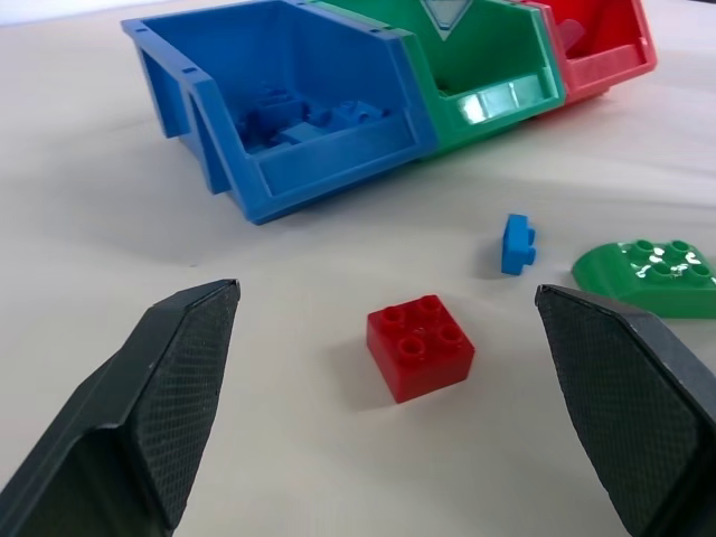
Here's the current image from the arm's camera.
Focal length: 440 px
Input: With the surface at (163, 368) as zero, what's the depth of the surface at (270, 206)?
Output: 16 centimetres
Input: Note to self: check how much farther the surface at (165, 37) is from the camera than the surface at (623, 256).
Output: 9 centimetres
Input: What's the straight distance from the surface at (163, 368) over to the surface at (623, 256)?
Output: 20 centimetres
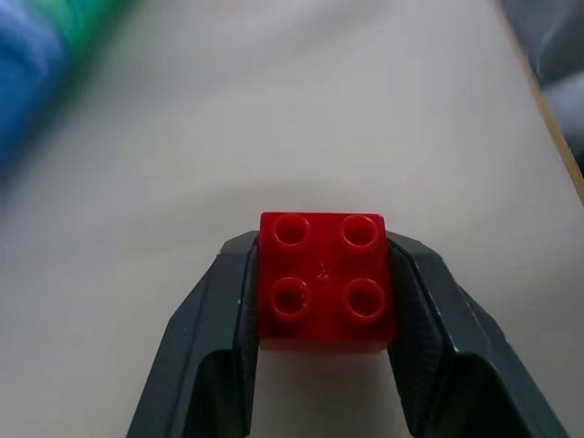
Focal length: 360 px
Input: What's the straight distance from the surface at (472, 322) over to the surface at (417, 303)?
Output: 1 centimetre
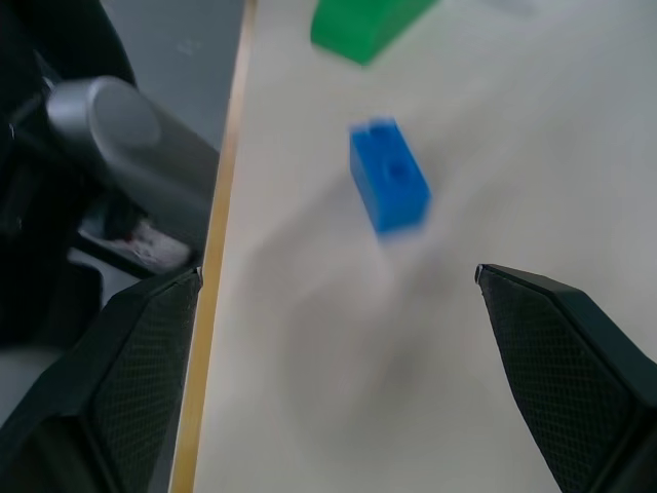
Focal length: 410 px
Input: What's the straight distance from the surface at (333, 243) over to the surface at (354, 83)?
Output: 8 centimetres
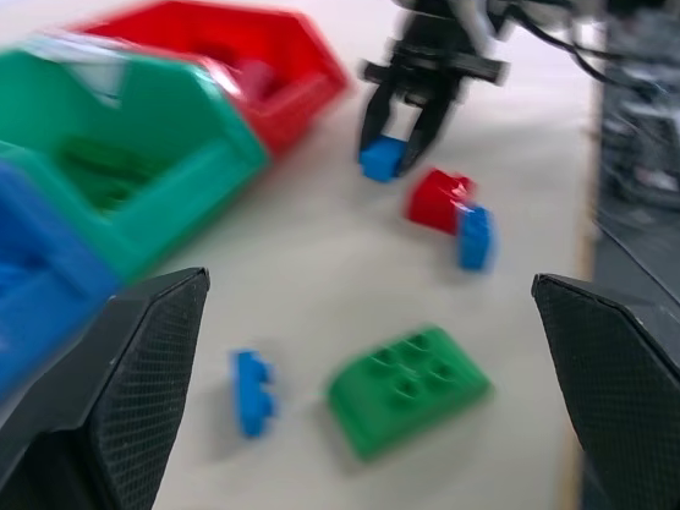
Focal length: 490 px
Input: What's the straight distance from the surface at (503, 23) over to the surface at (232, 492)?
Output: 31 centimetres
